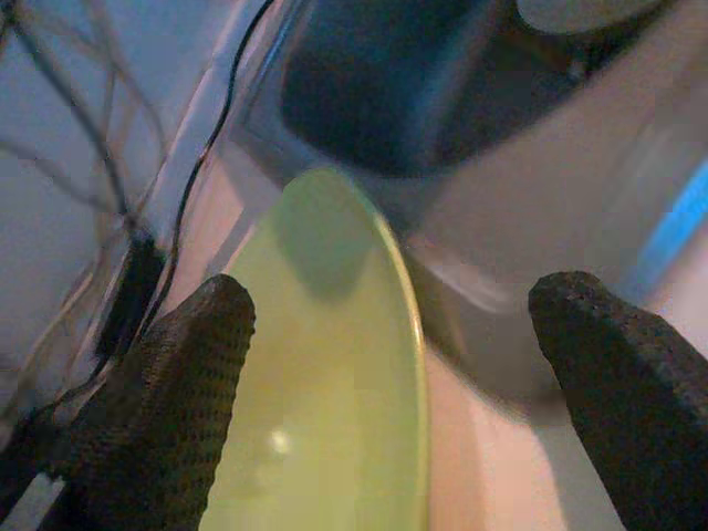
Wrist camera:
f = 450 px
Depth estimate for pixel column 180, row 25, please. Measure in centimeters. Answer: 44.3 cm
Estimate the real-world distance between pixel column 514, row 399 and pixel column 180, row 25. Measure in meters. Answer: 0.480 m
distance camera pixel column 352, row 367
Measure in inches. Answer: 6.2 in
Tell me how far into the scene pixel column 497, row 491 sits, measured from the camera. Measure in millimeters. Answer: 111 mm
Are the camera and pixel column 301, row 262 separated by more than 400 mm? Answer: no
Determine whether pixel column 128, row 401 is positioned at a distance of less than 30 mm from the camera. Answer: no
